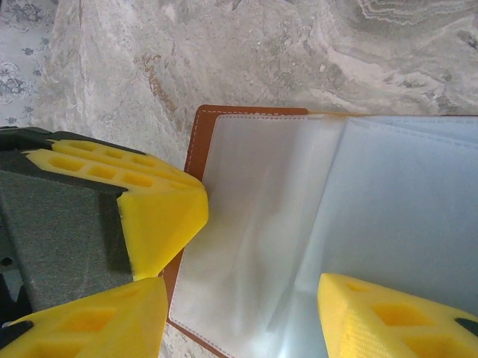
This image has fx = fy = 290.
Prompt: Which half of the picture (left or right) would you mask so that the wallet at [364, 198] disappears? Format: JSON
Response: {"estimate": "right"}

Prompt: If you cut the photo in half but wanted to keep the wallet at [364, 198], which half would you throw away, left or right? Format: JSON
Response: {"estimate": "left"}

